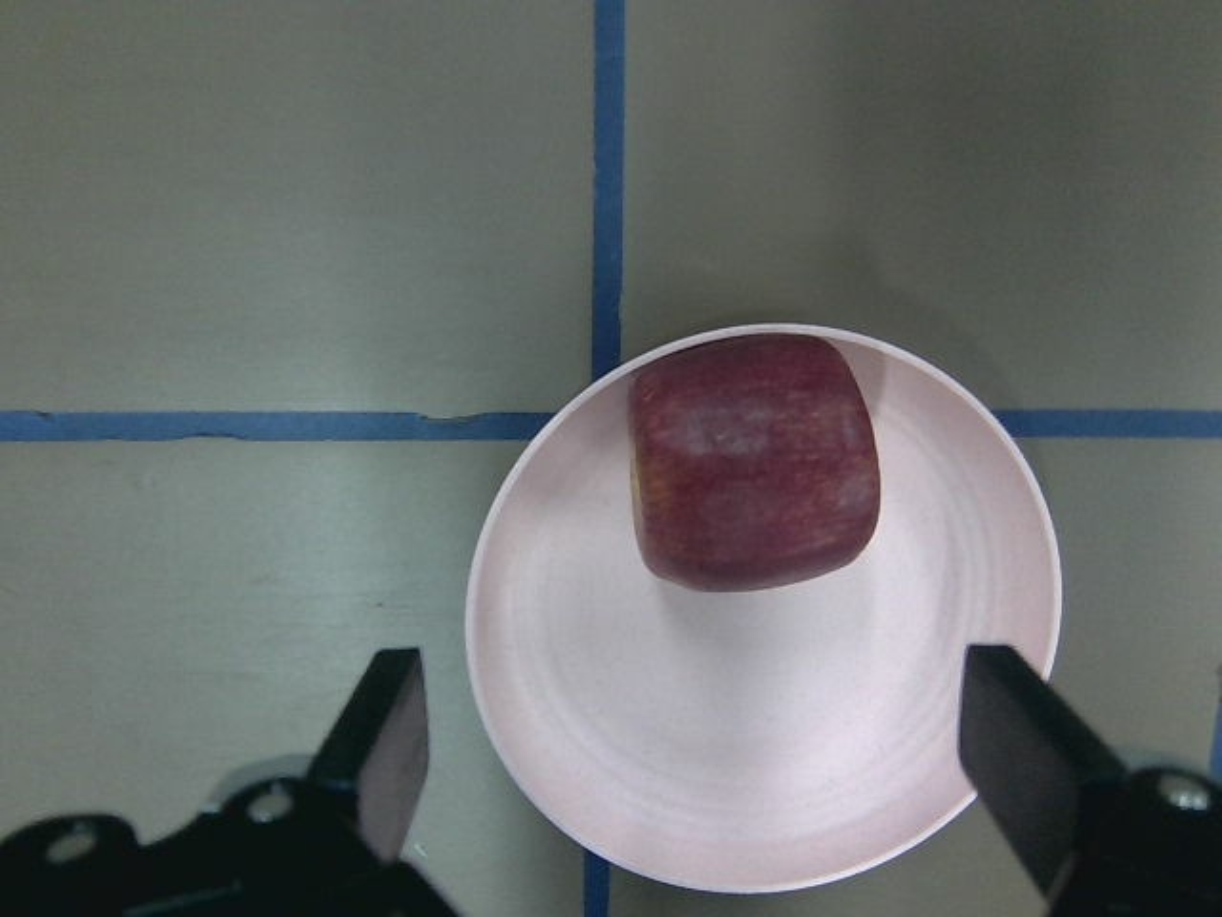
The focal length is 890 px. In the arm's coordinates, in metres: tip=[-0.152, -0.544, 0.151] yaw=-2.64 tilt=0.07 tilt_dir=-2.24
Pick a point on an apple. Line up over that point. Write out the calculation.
Apple: pixel (757, 488)
Where the gripper would land: (656, 545)
Error right in the image ≈ 0.024 m
Error up in the image ≈ 0.017 m
Image right, in the arm's axes = (cos(yaw), sin(yaw)) = (cos(-2.64), sin(-2.64)) = (-0.877, -0.481)
Image up, in the arm's axes = (-sin(yaw), cos(yaw)) = (0.481, -0.877)
Move = error right · image right + error up · image up = 0.024 · (-0.877, -0.481) + 0.017 · (0.481, -0.877) = (-0.013, -0.026) m
New position = tip + move = (-0.152, -0.544) + (-0.013, -0.026) = (-0.165, -0.570) m
Distance to move = √((-0.013)² + (-0.026)²) = 0.029 m
Lined up to begin with (within 0.02 m)? 0.029 ≥ 0.02, so no
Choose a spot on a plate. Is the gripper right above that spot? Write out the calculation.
Plate: pixel (718, 740)
Where the gripper would land: (656, 545)
Error right in the image ≈ 0.026 m
Error up in the image ≈ -0.094 m
Image right, in the arm's axes = (cos(yaw), sin(yaw)) = (cos(-2.64), sin(-2.64)) = (-0.877, -0.481)
Image up, in the arm's axes = (-sin(yaw), cos(yaw)) = (0.481, -0.877)
Move = error right · image right + error up · image up = 0.026 · (-0.877, -0.481) + (-0.094) · (0.481, -0.877) = (-0.068, 0.070) m
New position = tip + move = (-0.152, -0.544) + (-0.068, 0.070) = (-0.220, -0.474) m
Distance to move = √((-0.068)² + 0.070²) = 0.098 m
Lined up (within 0.02 m)? 0.098 ≥ 0.02, so no
